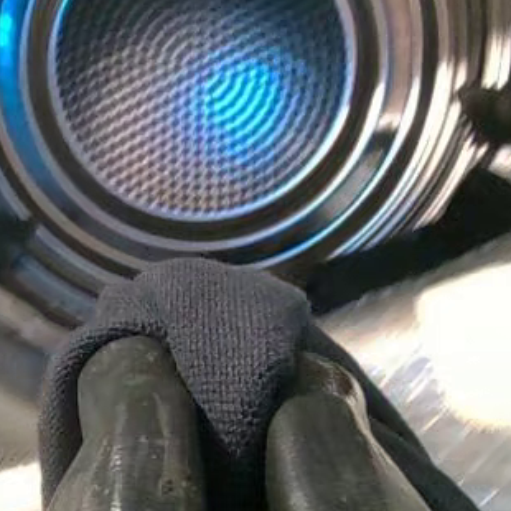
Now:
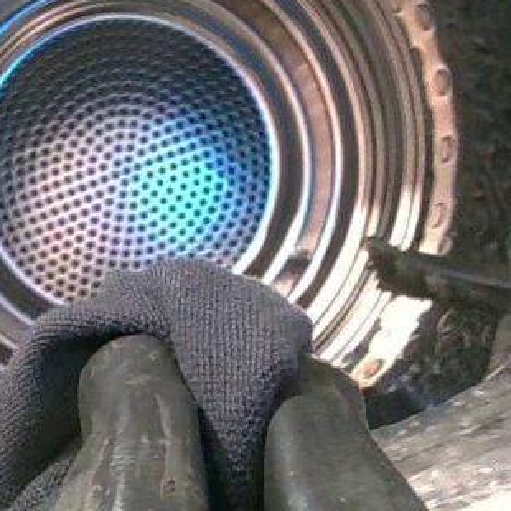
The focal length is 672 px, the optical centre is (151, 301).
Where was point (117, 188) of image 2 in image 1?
[193, 88]
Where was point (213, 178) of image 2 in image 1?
[287, 63]
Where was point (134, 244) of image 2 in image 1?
[216, 142]
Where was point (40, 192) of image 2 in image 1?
[119, 101]
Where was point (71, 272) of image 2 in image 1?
[159, 178]
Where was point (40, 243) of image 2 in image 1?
[125, 153]
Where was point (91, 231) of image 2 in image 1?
[173, 134]
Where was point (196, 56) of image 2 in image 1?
out of view
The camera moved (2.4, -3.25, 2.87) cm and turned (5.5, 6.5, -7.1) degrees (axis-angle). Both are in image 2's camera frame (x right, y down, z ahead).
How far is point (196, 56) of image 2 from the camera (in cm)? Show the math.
In image 1: out of view, so can't triangulate
Depth ≈ 72.6 cm
